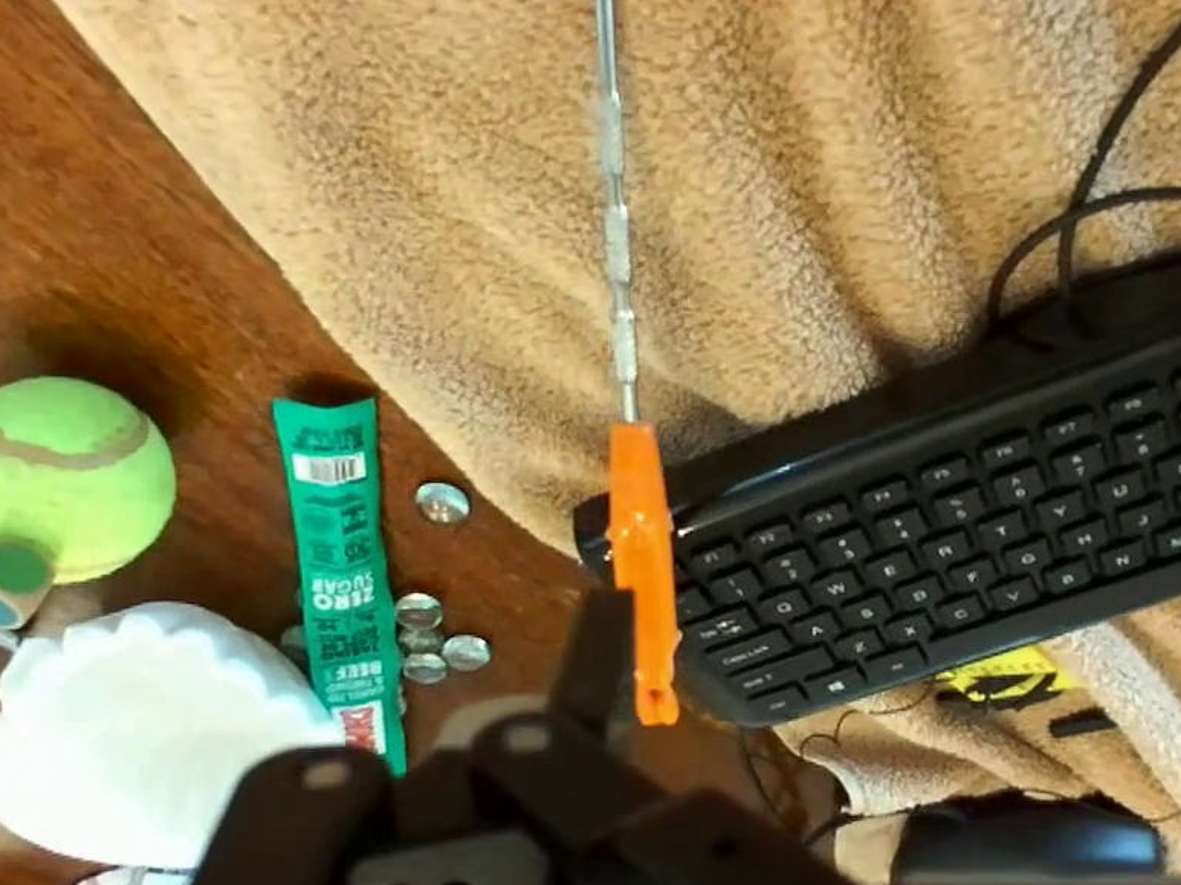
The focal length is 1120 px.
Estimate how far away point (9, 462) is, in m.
0.318
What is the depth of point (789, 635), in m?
0.394
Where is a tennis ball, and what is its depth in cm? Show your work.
Position in the image: (63, 488)
Endpoints: (31, 542), (90, 383)
Span in pixels = √((90 - 31)² + (542 - 383)²) = 170 px
True span ≈ 5.0 cm
Distance from the camera = focal length × true span / span in pixels = 1120 × 5.0 / 170 = 32.9 cm
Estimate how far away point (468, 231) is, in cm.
31.7
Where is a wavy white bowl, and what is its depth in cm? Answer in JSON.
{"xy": [145, 740], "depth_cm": 42.9}
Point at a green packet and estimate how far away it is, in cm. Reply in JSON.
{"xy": [347, 584], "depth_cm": 40.9}
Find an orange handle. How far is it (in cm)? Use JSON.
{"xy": [645, 561], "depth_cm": 31.9}
